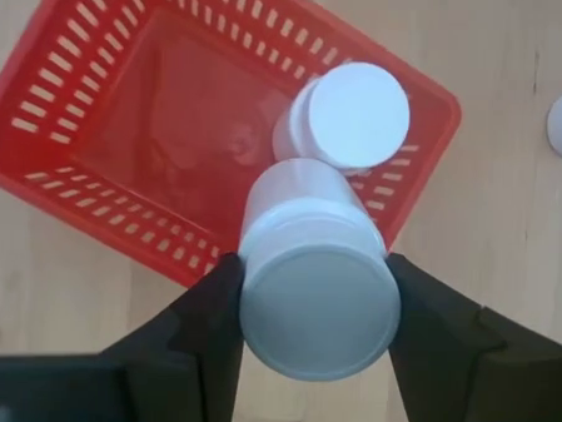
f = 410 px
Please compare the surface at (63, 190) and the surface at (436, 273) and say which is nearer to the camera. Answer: the surface at (63, 190)
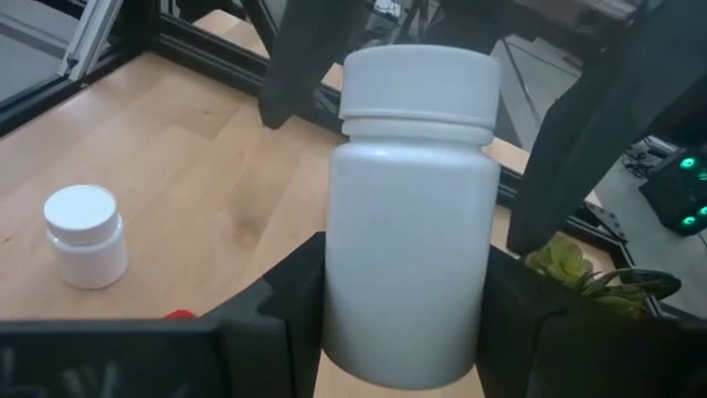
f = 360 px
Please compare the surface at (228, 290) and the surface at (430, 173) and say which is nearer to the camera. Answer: the surface at (430, 173)
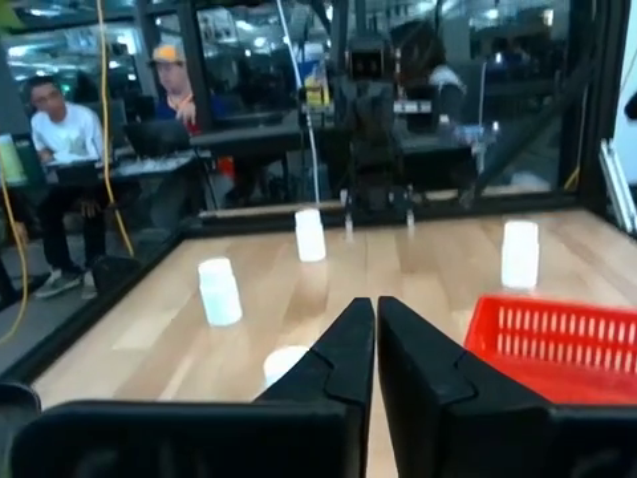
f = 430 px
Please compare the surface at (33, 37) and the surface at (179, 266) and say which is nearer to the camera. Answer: the surface at (179, 266)
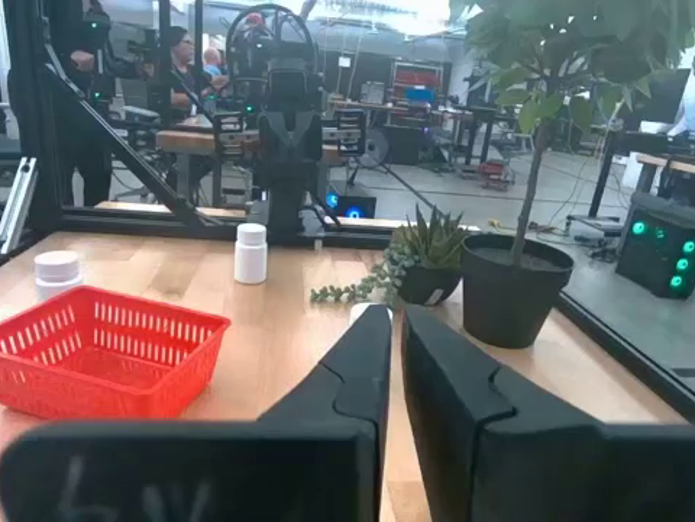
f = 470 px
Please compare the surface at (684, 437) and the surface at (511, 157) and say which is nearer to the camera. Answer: the surface at (684, 437)
